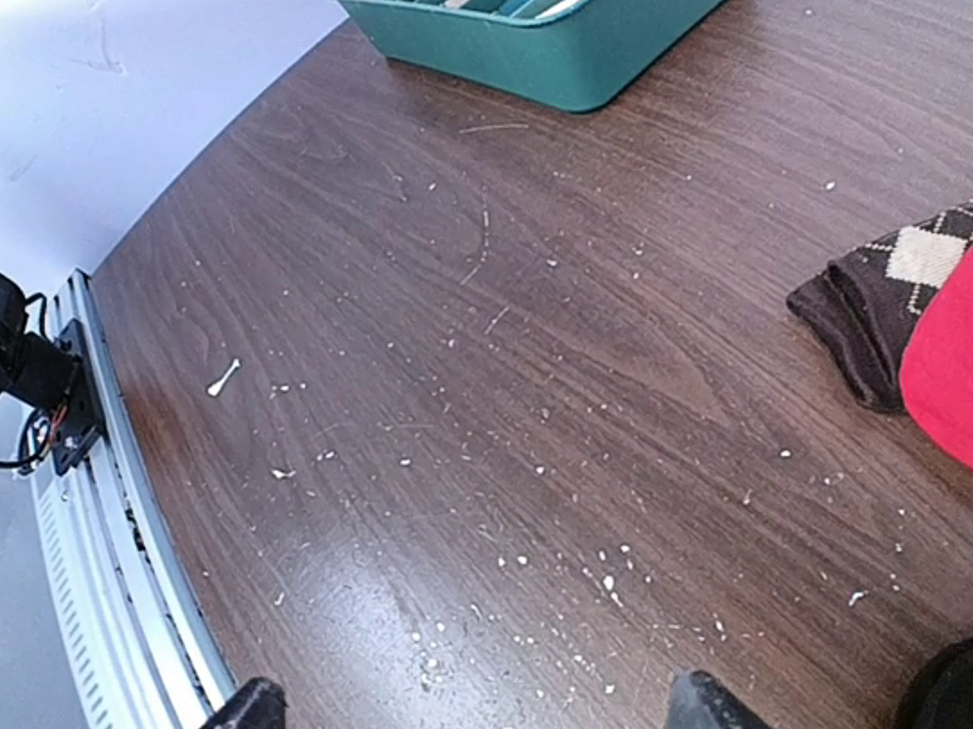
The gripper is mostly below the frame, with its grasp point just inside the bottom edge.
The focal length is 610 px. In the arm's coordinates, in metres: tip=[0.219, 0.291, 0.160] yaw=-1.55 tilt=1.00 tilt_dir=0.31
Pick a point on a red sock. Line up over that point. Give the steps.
Red sock: at (968, 363)
Where the gripper would land: (636, 702)
Offset right in the image ≈ 0.162 m
Offset up in the image ≈ 0.101 m
Image right, in the arm's axes = (cos(yaw), sin(yaw)) = (cos(-1.55), sin(-1.55)) = (0.021, -1.000)
Image up, in the arm's axes = (-sin(yaw), cos(yaw)) = (1.000, 0.021)
Move = offset right × image right + offset up × image up = 0.162 × (0.021, -1.000) + 0.101 × (1.000, 0.021) = (0.104, -0.160) m
New position = tip + move = (0.219, 0.291) + (0.104, -0.160) = (0.323, 0.131) m
Distance to move = √(0.104² + (-0.160)²) = 0.191 m
Lined up already (within 0.02 m)? 0.191 ≥ 0.02, so no
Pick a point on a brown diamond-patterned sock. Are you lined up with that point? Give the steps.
Brown diamond-patterned sock: at (864, 304)
Where the gripper would land: (636, 702)
Offset right in the image ≈ 0.126 m
Offset up in the image ≈ 0.139 m
Image right, in the arm's axes = (cos(yaw), sin(yaw)) = (cos(-1.55), sin(-1.55)) = (0.021, -1.000)
Image up, in the arm's axes = (-sin(yaw), cos(yaw)) = (1.000, 0.021)
Move = offset right × image right + offset up × image up = 0.126 × (0.021, -1.000) + 0.139 × (1.000, 0.021) = (0.142, -0.123) m
New position = tip + move = (0.219, 0.291) + (0.142, -0.123) = (0.361, 0.168) m
Distance to move = √(0.142² + (-0.123)²) = 0.188 m
Lined up (within 0.02 m)? 0.188 ≥ 0.02, so no
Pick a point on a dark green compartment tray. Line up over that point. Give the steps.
Dark green compartment tray: at (573, 58)
Where the gripper would land: (636, 702)
Offset right in the image ≈ 0.030 m (measured parallel to the ground, though from here the point appears left of the landing spot)
Offset up in the image ≈ 0.334 m
Image right, in the arm's axes = (cos(yaw), sin(yaw)) = (cos(-1.55), sin(-1.55)) = (0.021, -1.000)
Image up, in the arm's axes = (-sin(yaw), cos(yaw)) = (1.000, 0.021)
Move = offset right × image right + offset up × image up = 0.030 × (0.021, -1.000) + 0.334 × (1.000, 0.021) = (0.335, -0.023) m
New position = tip + move = (0.219, 0.291) + (0.335, -0.023) = (0.554, 0.268) m
Distance to move = √(0.335² + (-0.023)²) = 0.336 m
Lined up already (within 0.02 m)? 0.336 ≥ 0.02, so no
